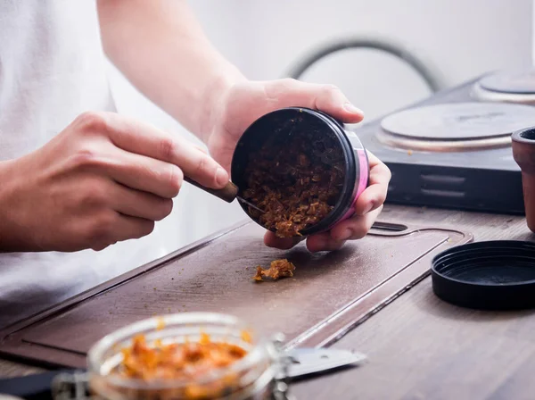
Between the black container seen at [302, 125] and the tobacco pile on board seen at [275, 270], the distance is 4 in.
The estimated depth of the shredded tobacco seen at [176, 359] from the camera is 21 in.
Measured point to point, the shredded tobacco seen at [176, 359] and pixel [42, 272] are 10 in apart.
Looking through the camera, the black container seen at [302, 125] is about 29 in away.
The camera depth at the tobacco pile on board seen at [275, 270] is 28 in.
Pixel [229, 103] lies at roughly 32 in from the camera.
